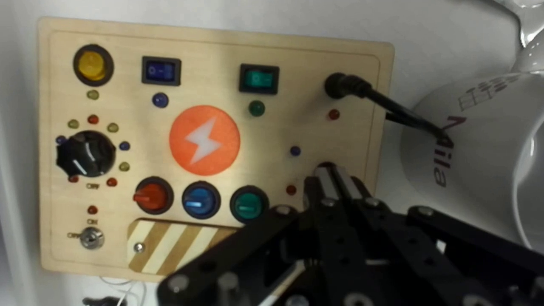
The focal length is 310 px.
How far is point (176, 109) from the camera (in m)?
0.173
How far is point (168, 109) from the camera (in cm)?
17.3
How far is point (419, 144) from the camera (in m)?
0.169
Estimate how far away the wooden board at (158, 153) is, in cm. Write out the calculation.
True span ≈ 19.3 cm
Edges: (39, 144), (377, 170)
Apparent span = √((377 − 39)² + (170 − 144)²) = 339 px
Depth = focal length × true span / apparent span = 310 × 19.3 / 339 = 17.6 cm
